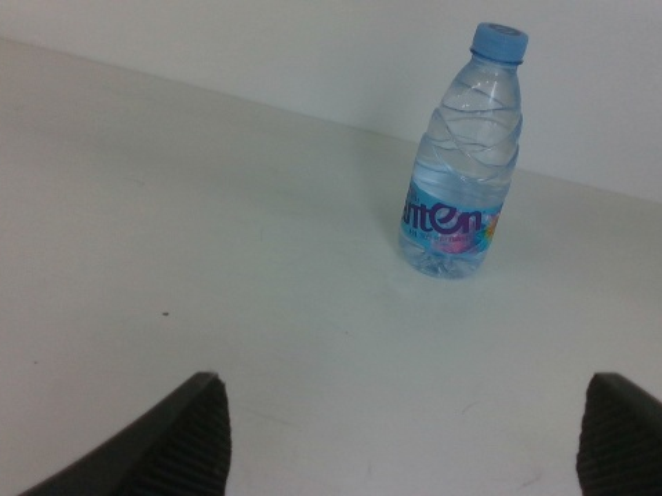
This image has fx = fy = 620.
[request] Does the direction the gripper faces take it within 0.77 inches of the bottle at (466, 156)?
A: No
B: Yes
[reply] A
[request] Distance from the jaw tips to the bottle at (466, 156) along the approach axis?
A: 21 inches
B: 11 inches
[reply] B
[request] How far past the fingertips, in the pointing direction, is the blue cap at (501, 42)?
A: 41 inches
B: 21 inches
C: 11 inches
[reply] C
